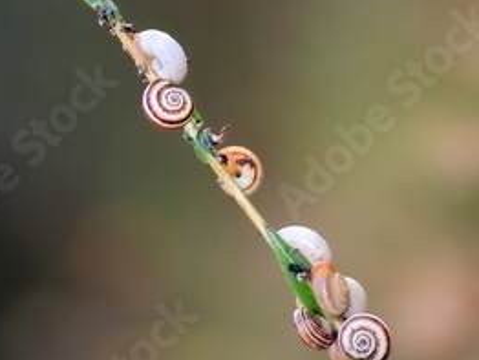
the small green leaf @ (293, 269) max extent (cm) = 2.3
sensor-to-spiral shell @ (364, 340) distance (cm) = 33.4
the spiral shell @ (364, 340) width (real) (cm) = 1.3
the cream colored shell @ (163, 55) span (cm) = 1.6
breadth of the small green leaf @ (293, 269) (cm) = 0.7
